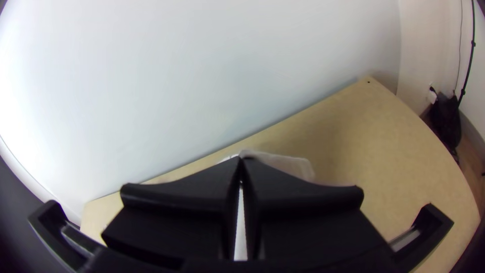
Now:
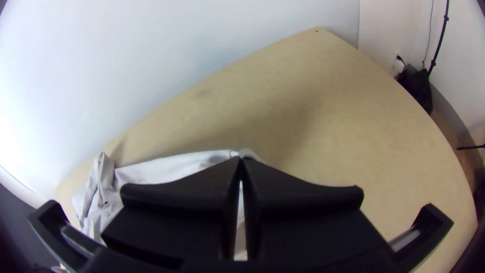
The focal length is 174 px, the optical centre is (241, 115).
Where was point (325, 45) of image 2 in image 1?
[377, 100]
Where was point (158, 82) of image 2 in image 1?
[213, 128]
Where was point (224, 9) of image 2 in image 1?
[284, 60]
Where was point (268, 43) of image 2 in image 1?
[321, 93]
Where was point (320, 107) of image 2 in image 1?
[373, 170]
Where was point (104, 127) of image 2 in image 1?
[149, 163]
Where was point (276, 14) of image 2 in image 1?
[331, 64]
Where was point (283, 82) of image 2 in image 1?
[341, 143]
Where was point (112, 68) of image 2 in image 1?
[164, 111]
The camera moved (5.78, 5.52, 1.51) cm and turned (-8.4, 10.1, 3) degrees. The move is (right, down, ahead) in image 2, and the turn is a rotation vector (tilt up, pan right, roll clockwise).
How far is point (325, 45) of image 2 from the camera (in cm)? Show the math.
Match in image 1: (377, 100)
Lens distortion: too large to triangulate
Depth ≈ 31.0 cm
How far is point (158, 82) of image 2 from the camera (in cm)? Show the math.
Match in image 1: (213, 128)
Lens distortion: too large to triangulate
Depth ≈ 36.5 cm
